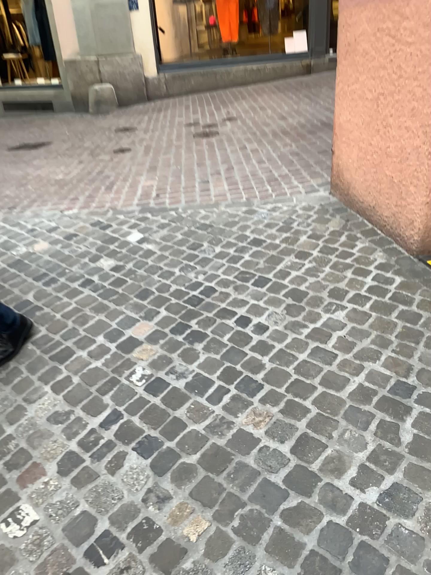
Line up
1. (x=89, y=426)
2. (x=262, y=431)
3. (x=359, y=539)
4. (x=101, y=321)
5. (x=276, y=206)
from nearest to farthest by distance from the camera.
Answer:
(x=359, y=539)
(x=262, y=431)
(x=89, y=426)
(x=101, y=321)
(x=276, y=206)

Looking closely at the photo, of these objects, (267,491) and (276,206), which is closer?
(267,491)

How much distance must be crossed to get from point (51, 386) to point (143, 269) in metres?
0.94

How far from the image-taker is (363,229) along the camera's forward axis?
2.84 m

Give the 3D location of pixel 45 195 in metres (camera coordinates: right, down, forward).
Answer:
(-1.49, -0.76, 4.22)

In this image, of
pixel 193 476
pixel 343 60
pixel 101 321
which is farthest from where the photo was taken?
pixel 343 60

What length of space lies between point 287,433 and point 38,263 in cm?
207

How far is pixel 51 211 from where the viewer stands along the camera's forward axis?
3.80 m

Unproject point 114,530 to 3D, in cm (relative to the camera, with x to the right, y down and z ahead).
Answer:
(-30, 76, 146)

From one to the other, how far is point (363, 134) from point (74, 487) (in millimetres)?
2282

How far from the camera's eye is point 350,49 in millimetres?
2693

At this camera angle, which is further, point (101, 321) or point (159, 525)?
point (101, 321)

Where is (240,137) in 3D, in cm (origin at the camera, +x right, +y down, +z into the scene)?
(27, -150, 498)

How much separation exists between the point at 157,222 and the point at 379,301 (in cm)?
167

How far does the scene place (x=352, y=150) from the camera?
285 centimetres

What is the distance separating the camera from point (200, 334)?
2197 millimetres

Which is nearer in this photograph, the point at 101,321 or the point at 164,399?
the point at 164,399

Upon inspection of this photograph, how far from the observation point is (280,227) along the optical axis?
3.01 metres

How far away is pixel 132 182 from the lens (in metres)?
4.27

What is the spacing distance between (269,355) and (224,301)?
0.47 m

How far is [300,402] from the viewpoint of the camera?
177cm

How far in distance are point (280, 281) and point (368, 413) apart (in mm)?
952

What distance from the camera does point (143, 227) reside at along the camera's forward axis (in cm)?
328
